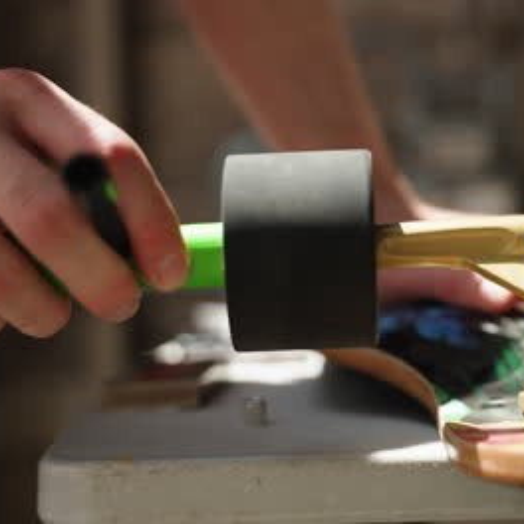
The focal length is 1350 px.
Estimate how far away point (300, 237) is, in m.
0.49
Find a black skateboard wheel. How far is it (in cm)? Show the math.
Pixel: (300, 251)
Edges: (296, 153), (302, 348)
Size in pixels = √((302 - 296)² + (348 - 153)²) = 195 px
Real size ≈ 7.2 cm
Distance from the camera = focal length × real size / size in pixels = 1350 × 7.2 / 195 = 49.8 cm
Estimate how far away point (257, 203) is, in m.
0.50
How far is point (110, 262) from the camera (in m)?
0.50
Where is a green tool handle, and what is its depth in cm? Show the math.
Pixel: (116, 231)
Edges: (64, 179), (223, 272)
Size in pixels = √((223 - 64)² + (272 - 179)²) = 184 px
Real size ≈ 6.7 cm
Distance from the camera = focal length × real size / size in pixels = 1350 × 6.7 / 184 = 49.2 cm
